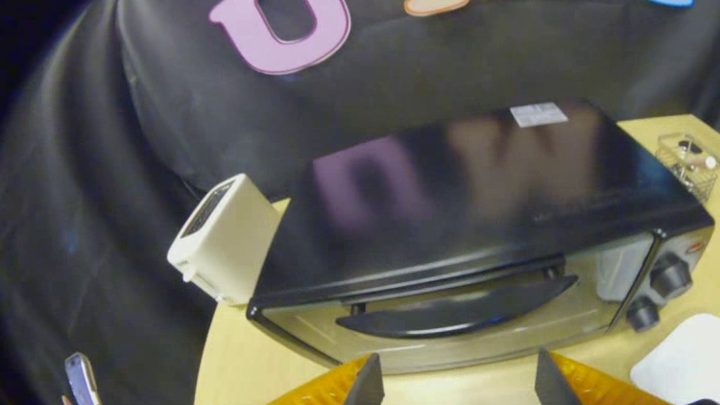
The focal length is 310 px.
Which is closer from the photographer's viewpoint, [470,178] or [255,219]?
[470,178]

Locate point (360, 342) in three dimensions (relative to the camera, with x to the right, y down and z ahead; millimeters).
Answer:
(-6, 119, 218)

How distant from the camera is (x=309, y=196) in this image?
29.8 cm

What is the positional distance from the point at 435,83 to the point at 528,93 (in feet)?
0.61

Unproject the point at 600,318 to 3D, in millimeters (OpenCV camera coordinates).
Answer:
(191, 108, 184)

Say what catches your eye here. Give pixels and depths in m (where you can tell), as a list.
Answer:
- small clear container [687,161]
- dark curved door handle [456,313]: 0.152 m
- white boxy appliance [224,239]: 0.471 m
- white rounded plate [695,359]: 0.130 m
- toaster oven [470,237]: 0.171 m

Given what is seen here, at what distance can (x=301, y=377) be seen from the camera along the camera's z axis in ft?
1.12

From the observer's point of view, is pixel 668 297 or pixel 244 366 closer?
pixel 668 297

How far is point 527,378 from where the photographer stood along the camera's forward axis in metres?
0.23

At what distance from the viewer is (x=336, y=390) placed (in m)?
0.11

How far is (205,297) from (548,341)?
91.9 cm

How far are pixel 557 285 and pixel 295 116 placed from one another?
0.64 m

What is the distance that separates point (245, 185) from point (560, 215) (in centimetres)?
53.9

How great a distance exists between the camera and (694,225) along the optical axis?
0.343ft

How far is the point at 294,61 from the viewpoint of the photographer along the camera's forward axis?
22.85 inches

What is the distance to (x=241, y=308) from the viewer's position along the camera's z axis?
494mm

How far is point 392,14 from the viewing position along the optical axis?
1.569 ft

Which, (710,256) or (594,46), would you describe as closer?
(710,256)
